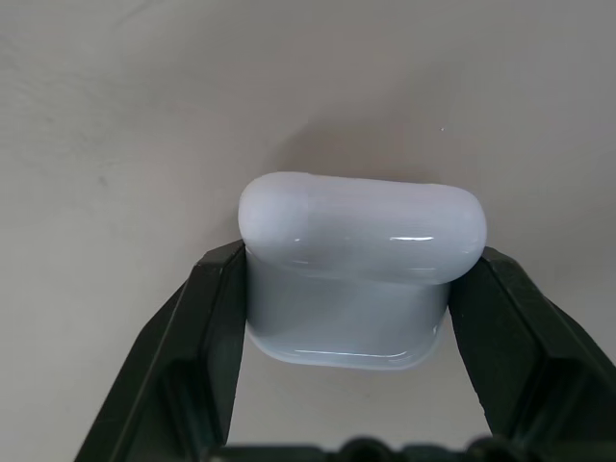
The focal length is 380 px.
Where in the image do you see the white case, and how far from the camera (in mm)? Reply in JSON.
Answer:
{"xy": [362, 269], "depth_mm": 80}

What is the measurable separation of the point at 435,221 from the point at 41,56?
0.10 meters

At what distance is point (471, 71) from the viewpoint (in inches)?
3.37

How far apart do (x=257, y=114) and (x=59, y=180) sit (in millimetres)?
57

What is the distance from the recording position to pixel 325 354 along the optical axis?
9.3cm

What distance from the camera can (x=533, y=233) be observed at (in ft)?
0.28

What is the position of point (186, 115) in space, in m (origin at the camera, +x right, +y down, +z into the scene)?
(-0.029, -0.029, 0.091)

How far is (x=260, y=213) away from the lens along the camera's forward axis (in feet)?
0.25

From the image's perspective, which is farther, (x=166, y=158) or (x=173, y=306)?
(x=166, y=158)

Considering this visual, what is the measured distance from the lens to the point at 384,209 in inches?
3.04

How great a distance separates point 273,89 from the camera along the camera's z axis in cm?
8.7

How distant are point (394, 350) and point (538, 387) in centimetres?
3.4

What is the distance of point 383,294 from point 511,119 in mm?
50

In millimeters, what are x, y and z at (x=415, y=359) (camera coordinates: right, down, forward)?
(26, 31, 91)

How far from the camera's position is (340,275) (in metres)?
0.08

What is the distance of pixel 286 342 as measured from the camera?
3.62 inches
